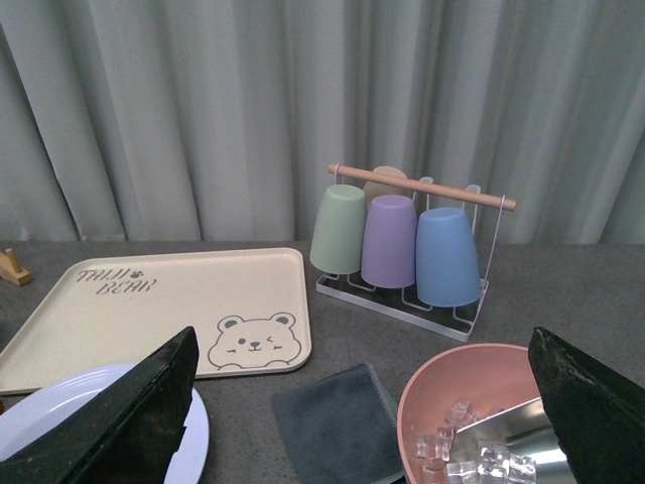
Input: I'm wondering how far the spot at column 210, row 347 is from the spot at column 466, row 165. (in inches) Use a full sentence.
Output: A string stretched from the spot at column 466, row 165 to the spot at column 210, row 347 would measure 19.5 inches.
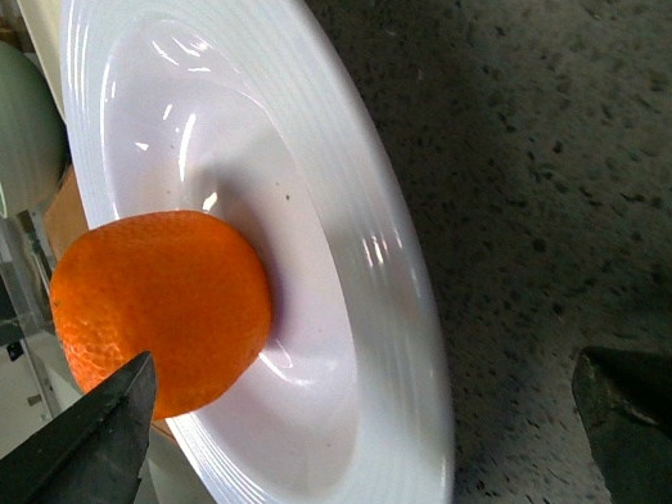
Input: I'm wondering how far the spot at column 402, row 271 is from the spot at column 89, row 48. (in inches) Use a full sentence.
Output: A string stretched from the spot at column 89, row 48 to the spot at column 402, row 271 would measure 6.0 inches.
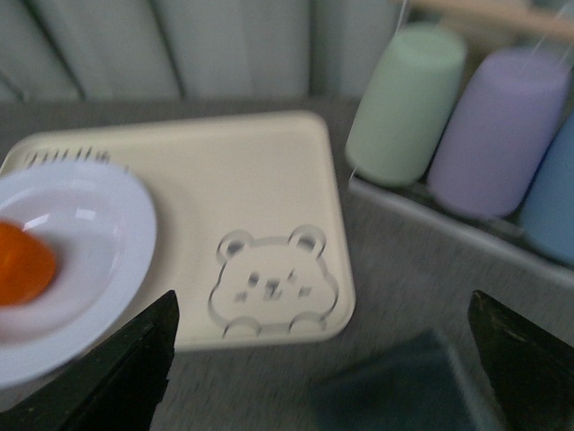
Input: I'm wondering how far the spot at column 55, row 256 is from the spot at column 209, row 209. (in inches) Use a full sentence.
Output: A string stretched from the spot at column 209, row 209 to the spot at column 55, row 256 would measure 6.3 inches.
